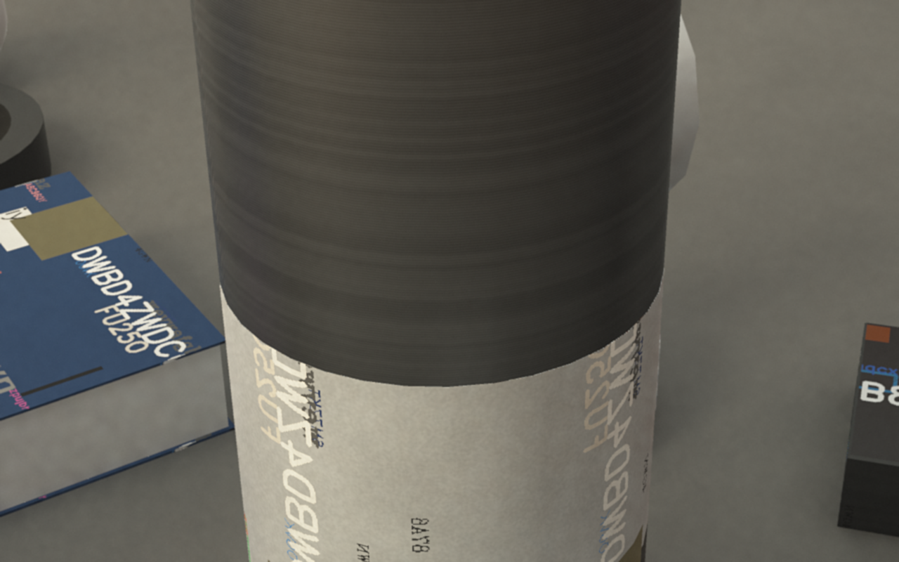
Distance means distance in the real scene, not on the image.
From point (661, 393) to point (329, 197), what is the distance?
294mm

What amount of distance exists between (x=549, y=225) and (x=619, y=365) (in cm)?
4.1

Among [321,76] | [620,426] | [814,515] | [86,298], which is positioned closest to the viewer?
[321,76]

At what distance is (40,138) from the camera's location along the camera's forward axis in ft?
2.179

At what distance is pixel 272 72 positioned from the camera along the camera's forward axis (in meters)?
0.263

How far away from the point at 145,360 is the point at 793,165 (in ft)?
1.000

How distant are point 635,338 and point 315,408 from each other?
0.201 ft

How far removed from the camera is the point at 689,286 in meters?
0.601

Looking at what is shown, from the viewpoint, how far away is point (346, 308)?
28.1 cm

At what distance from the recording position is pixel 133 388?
503mm

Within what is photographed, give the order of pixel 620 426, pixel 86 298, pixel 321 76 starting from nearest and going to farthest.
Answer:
pixel 321 76, pixel 620 426, pixel 86 298

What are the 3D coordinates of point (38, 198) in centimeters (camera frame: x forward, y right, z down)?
(59.2, -15.0, -3.0)

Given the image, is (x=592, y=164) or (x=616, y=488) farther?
(x=616, y=488)

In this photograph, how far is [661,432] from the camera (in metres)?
0.526

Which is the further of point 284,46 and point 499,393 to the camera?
point 499,393

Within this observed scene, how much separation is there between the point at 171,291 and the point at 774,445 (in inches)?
7.98

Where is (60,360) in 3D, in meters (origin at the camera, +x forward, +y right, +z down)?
(0.504, -0.121, 0.025)

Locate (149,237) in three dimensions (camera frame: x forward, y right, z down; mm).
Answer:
(636, -118, -17)

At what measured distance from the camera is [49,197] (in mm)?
592

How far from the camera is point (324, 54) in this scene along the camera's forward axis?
0.256 metres

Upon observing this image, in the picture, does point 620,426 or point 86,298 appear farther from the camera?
point 86,298

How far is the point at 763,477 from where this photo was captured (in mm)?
506

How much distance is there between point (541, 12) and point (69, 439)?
0.962ft
